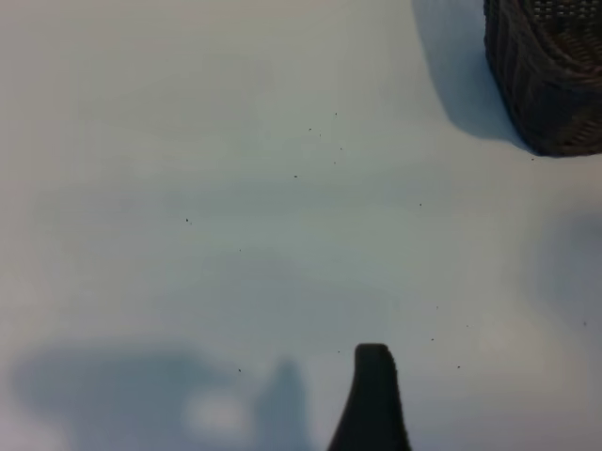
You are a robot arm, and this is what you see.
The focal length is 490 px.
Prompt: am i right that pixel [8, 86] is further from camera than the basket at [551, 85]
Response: Yes

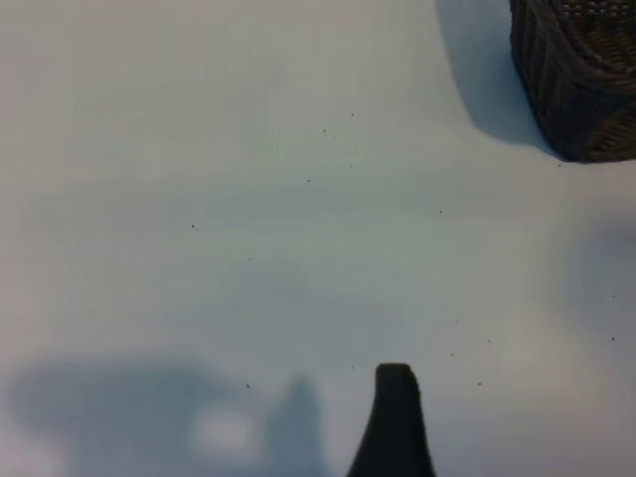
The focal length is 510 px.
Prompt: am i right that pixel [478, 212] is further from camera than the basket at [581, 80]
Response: Yes

